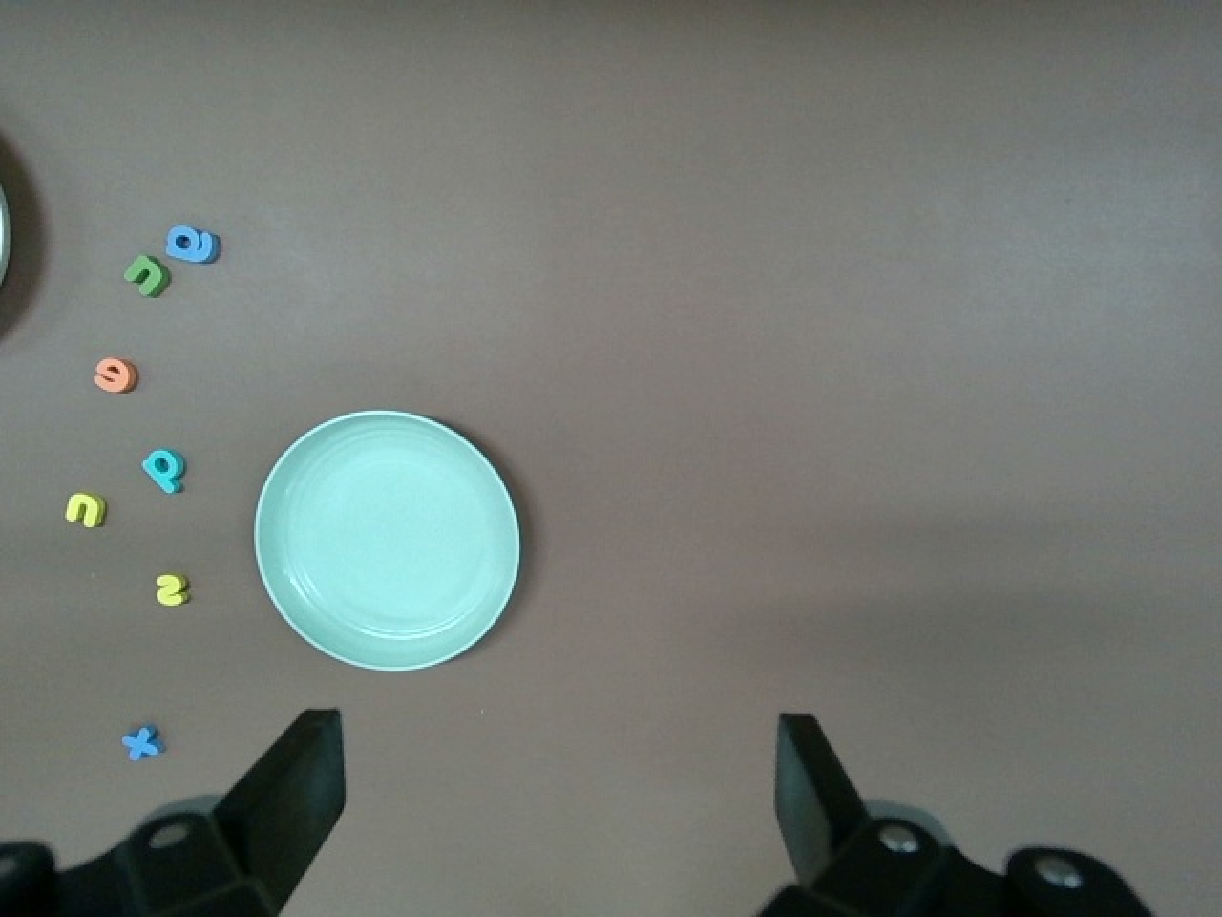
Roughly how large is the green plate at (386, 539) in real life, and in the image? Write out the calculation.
Real span ~ 19.8 cm
Opposite edges: (254, 541), (520, 541)
Span in pixels = 520 - 254 = 266 px
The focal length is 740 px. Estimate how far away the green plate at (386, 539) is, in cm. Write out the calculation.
Depth = focal length * real span / span in pixels = 740 * 19.8 / 266 = 55.1 cm
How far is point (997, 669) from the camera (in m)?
0.577
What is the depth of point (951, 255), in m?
0.537
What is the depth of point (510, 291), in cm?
54.6
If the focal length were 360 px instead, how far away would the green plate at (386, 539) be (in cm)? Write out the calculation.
Depth = focal length * real span / span in pixels = 360 * 19.8 / 266 = 26.8 cm
